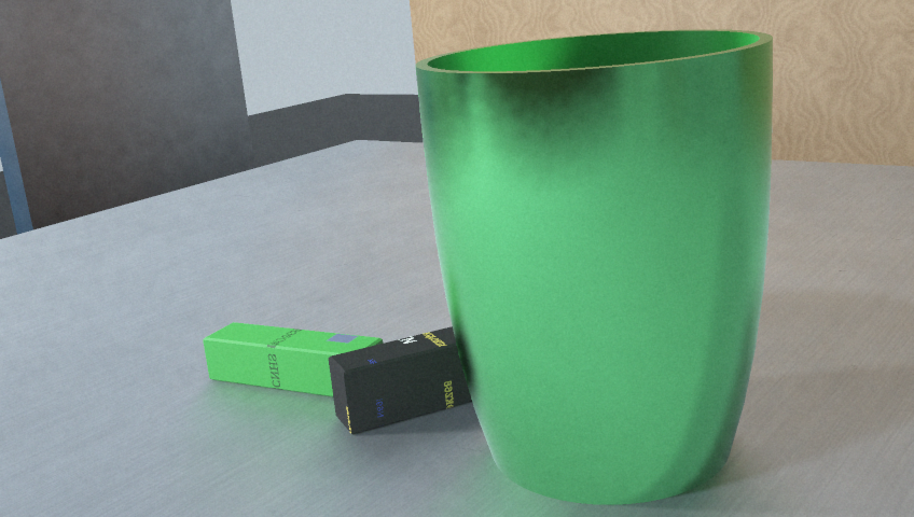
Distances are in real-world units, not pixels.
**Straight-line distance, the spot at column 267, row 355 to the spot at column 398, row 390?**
62 mm

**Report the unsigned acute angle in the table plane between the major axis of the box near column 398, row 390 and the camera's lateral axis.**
25°

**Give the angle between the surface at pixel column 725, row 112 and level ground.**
90°

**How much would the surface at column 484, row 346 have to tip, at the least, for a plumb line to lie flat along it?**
7°

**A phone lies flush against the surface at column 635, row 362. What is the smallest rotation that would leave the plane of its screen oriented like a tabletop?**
83°

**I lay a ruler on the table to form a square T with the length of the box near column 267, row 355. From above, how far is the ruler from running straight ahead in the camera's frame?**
27°

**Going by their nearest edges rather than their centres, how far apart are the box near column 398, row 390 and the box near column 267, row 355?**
7 mm

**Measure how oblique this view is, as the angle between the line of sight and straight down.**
73°

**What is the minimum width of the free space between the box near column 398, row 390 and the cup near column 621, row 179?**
11 mm

